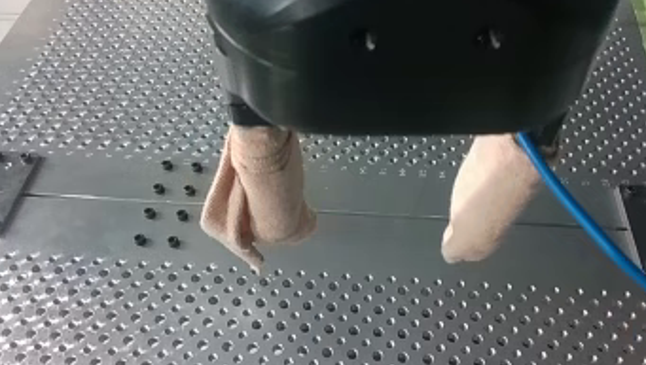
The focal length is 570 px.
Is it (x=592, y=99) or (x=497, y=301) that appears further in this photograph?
(x=592, y=99)

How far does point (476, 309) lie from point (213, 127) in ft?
1.08

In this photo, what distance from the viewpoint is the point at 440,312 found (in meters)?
0.47

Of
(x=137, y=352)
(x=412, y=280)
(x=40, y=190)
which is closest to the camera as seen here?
(x=137, y=352)

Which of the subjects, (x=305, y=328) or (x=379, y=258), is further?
(x=379, y=258)

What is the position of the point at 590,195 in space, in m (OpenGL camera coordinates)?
(0.259, -0.013, -0.549)

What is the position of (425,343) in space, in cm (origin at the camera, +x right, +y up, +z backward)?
(8.2, -12.9, -45.9)

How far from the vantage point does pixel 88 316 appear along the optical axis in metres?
0.48

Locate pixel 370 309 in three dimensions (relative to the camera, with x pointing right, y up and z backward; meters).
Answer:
(0.040, -0.106, -0.479)

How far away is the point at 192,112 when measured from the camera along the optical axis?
0.64m

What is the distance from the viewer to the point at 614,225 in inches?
20.71

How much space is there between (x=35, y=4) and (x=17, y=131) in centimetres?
24.1

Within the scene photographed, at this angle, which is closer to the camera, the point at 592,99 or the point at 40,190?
the point at 40,190

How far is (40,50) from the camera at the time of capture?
712 millimetres

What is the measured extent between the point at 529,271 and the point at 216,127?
348 mm

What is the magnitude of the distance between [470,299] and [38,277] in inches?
14.62

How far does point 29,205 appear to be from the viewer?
0.56 m

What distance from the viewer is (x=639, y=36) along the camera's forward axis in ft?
2.31

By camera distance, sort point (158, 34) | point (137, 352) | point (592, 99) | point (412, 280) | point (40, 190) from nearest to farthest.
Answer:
point (137, 352), point (412, 280), point (40, 190), point (592, 99), point (158, 34)

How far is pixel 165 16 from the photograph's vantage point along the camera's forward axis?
2.473 feet

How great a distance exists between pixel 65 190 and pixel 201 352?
0.23m

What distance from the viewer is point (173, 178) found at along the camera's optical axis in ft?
1.89

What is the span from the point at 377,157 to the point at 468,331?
0.20m
